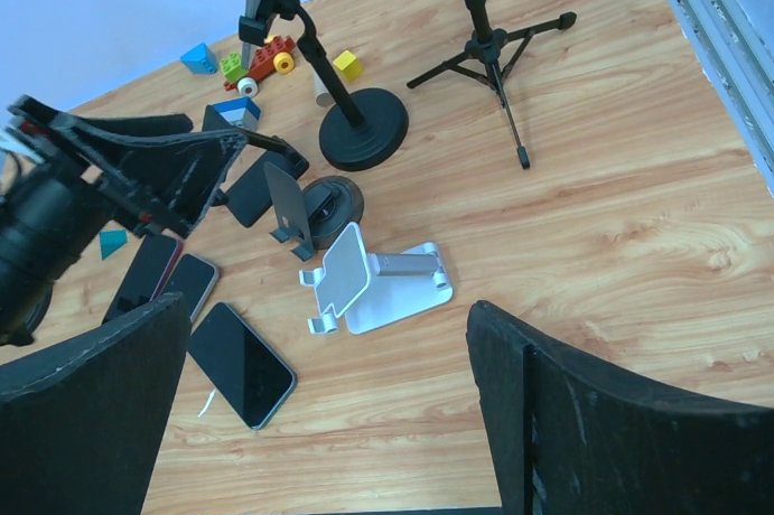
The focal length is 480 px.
Prompt: With the camera's rightward direction counted as positive, is the sideways correction the gripper needs to line up with the phone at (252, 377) positive or negative?
Response: Negative.

Prompt: Want the phone farther from the image centre? Push it from which side, right or left?
Response: Right.

